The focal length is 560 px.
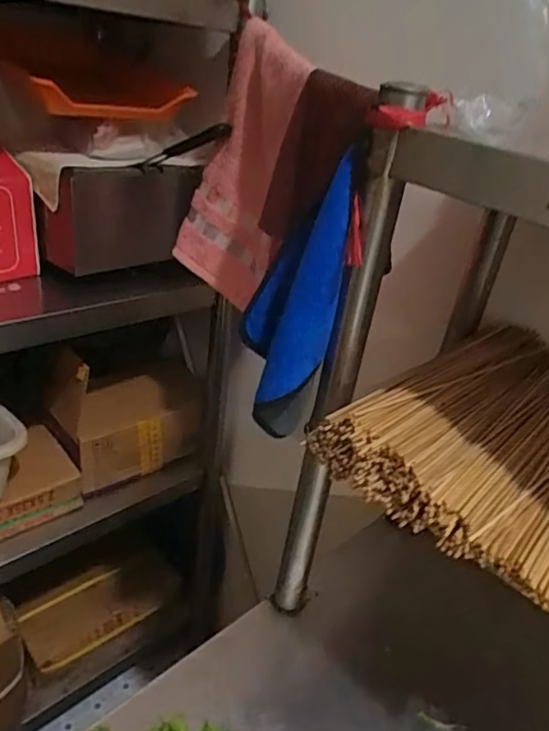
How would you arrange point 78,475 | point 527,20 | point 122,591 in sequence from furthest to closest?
point 122,591 > point 78,475 > point 527,20

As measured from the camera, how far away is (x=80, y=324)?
76.3cm

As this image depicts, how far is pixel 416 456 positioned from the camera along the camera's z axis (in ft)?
1.523

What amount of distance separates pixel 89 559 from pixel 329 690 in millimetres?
699

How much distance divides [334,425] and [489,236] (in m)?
0.264

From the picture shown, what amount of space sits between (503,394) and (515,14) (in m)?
0.323

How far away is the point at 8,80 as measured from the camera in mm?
556

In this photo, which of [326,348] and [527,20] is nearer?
[527,20]

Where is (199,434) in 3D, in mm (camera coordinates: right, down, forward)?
(-146, 135, 1080)

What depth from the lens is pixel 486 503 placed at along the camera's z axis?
1.457ft

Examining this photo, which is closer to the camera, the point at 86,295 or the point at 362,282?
the point at 362,282

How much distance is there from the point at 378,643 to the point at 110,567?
70.2 cm

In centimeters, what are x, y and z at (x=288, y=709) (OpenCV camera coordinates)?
(1.5, 38.4, 62.1)

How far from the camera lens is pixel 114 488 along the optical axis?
39.47 inches

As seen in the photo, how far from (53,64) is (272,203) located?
24.2 centimetres

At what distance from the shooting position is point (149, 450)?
102.1cm

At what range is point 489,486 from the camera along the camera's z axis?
45.8cm

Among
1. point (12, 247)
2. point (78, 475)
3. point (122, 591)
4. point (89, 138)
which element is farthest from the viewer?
point (122, 591)

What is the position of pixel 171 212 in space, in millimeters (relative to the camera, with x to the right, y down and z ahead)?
(-138, -206, 746)

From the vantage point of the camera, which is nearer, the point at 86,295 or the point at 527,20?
the point at 527,20

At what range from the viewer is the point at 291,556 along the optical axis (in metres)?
0.656

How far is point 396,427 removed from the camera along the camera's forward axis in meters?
0.481

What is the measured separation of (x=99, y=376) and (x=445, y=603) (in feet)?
2.178
